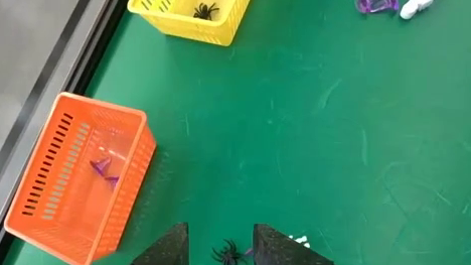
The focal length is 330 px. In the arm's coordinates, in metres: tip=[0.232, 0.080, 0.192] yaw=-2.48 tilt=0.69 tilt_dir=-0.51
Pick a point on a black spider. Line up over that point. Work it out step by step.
Black spider: pixel (226, 255)
Where the gripper would land: (272, 260)
Offset right in the image ~ -0.041 m
Offset up in the image ~ 0.006 m
Image right, in the arm's axes = (cos(yaw), sin(yaw)) = (cos(-2.48), sin(-2.48)) = (-0.789, -0.614)
Image up, in the arm's axes = (-sin(yaw), cos(yaw)) = (0.614, -0.789)
Move = offset right * image right + offset up * image up = -0.041 * (-0.789, -0.614) + 0.006 * (0.614, -0.789) = (0.036, 0.020) m
Target = tip + move = (0.232, 0.080) + (0.036, 0.020) = (0.268, 0.100) m
Length of the move = sqrt(0.036**2 + 0.020**2) = 0.041 m
Lined up before the move (within 0.02 m)? 0.041 >= 0.02, so no
